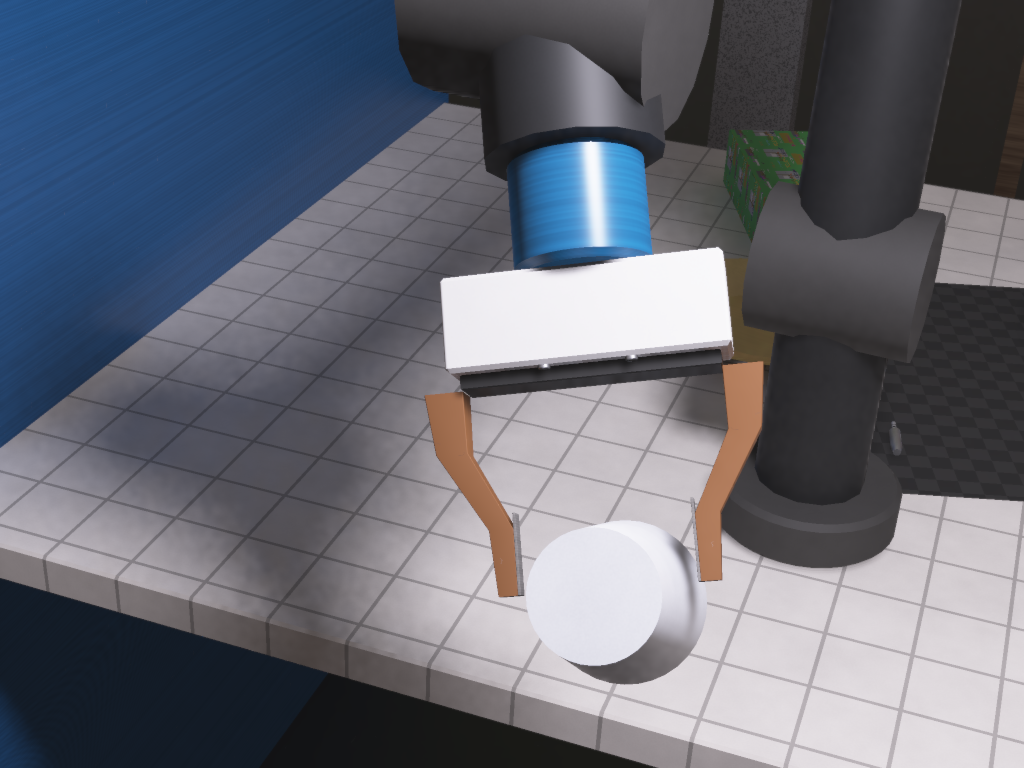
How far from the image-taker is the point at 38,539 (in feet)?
3.237

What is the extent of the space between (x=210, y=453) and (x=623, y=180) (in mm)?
578

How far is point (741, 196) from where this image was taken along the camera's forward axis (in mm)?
1499

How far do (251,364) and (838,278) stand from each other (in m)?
0.499

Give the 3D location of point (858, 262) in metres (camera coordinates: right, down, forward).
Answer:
(0.208, -0.073, 0.908)

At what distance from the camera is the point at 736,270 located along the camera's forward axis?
136.2 cm

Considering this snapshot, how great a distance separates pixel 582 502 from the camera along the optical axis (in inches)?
41.48

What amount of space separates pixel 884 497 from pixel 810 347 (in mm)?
132

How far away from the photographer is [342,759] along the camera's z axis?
65.84 inches

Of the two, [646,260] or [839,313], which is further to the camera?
[839,313]

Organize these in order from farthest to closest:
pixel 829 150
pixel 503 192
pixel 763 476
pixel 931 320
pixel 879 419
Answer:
pixel 503 192 → pixel 931 320 → pixel 879 419 → pixel 763 476 → pixel 829 150

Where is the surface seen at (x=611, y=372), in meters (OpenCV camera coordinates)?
(0.038, -0.004, 0.583)

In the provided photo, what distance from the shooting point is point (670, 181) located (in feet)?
5.193

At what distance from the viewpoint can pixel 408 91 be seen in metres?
1.654

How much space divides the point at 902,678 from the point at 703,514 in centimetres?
39.0

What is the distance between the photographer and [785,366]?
3.185 ft

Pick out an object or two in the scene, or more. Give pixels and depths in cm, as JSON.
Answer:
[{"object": "plug", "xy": [895, 439], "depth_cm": 113.0}]

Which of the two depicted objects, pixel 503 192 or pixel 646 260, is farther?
pixel 503 192
